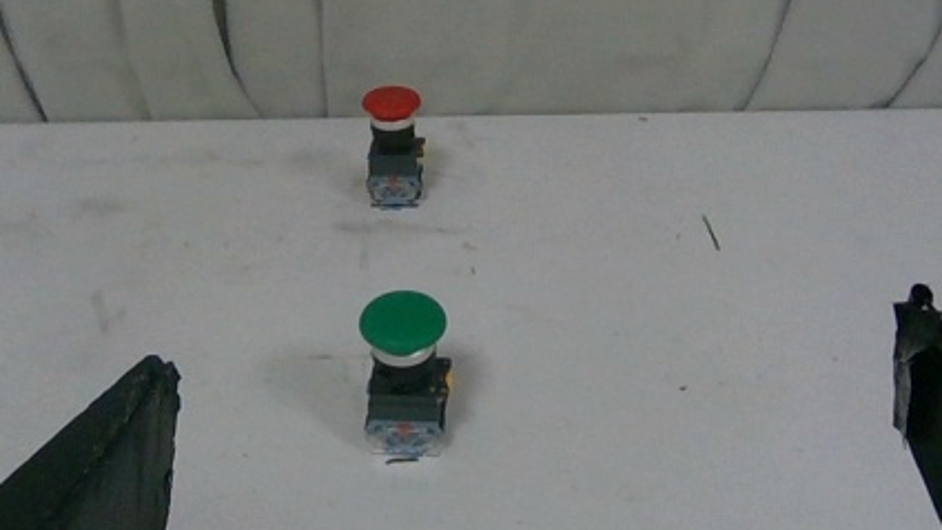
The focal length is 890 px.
Is the green button right of the gripper or left of it? left
Is the gripper going to be short of the green button even after moving 20 inches in the direction it points? No
